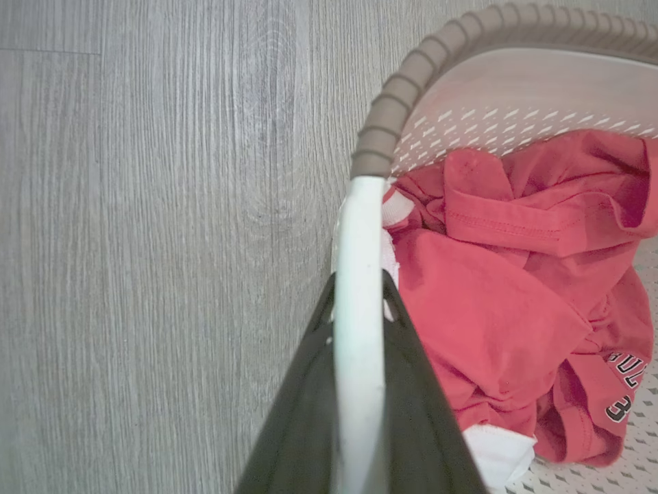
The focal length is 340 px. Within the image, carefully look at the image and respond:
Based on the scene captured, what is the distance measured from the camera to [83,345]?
20.9 cm

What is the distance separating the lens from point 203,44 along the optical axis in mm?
225

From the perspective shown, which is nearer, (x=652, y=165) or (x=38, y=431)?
(x=652, y=165)

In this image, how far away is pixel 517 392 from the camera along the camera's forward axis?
179 millimetres

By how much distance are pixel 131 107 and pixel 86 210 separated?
0.069 meters

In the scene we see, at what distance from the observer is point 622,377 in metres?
0.208

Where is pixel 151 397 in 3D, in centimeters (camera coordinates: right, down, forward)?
(-10.6, 9.1, 21.5)

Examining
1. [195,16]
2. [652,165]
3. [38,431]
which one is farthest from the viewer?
[195,16]

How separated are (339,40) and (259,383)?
250 mm

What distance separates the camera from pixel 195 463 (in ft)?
0.716

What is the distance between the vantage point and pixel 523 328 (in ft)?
0.554

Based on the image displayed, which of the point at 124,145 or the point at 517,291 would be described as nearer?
the point at 517,291

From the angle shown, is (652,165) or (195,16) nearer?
(652,165)

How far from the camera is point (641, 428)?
20.2cm

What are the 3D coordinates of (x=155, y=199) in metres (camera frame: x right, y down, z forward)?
(-0.107, -0.030, 0.218)

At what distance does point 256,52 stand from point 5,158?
16.1cm

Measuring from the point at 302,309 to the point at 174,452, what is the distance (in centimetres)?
11.4

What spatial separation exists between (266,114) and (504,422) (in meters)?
0.247

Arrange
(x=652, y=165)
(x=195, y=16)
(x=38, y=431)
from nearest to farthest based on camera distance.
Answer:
(x=652, y=165)
(x=38, y=431)
(x=195, y=16)

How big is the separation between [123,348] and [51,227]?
8.1 cm

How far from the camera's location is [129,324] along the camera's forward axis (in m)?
0.214

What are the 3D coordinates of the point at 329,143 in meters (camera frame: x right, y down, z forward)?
(0.000, -0.076, 0.240)

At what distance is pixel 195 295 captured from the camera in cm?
22.1
